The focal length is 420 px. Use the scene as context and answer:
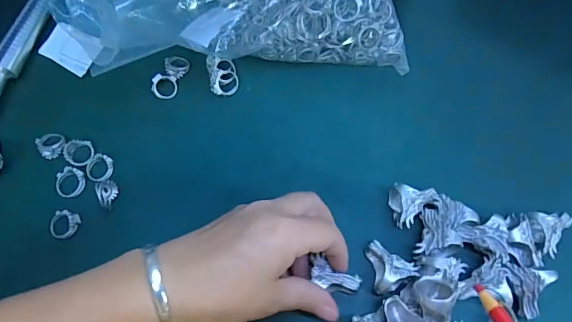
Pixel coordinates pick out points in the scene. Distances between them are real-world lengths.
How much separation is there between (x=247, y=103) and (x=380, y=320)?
0.661ft

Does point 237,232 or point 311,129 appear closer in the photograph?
point 237,232

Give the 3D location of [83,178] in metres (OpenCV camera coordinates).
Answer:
(-0.162, 0.014, 0.338)

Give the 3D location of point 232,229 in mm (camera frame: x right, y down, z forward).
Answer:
(-31, 40, 248)

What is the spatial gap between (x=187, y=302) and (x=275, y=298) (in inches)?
2.09

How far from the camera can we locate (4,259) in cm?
32.3

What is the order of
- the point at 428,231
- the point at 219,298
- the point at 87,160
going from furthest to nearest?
the point at 87,160 → the point at 428,231 → the point at 219,298

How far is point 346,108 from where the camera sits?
364 mm

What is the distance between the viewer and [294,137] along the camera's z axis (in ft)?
1.170

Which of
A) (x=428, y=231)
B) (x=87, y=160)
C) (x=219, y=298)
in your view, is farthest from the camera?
(x=87, y=160)

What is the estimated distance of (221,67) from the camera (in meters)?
0.371

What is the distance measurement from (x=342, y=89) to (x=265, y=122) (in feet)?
0.243

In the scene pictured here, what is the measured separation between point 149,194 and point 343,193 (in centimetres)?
15.6

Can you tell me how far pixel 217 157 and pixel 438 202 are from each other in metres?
0.177

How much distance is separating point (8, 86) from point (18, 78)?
1.0 cm

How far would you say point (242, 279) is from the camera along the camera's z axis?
0.232m

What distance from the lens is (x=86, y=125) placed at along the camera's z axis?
1.167 ft

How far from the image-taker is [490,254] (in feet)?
0.999

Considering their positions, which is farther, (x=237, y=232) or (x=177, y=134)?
(x=177, y=134)

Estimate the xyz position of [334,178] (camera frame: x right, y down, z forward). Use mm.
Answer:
(40, 15, 350)

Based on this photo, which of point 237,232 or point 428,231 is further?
point 428,231

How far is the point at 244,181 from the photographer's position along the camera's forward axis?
339mm

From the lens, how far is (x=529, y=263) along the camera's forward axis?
308 millimetres
